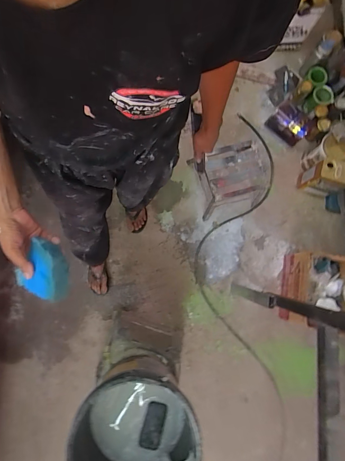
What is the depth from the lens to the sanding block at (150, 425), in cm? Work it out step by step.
Edges: (158, 402), (147, 449)
Physical size across the line of sight ~ 13.9 cm
Apparent size = sqrt((158 - 147)**2 + (449 - 402)**2) = 48 px
Focal length ~ 290 px
Depth = focal length * physical size / apparent size = 290 * 13.9 / 48 = 84.0 cm
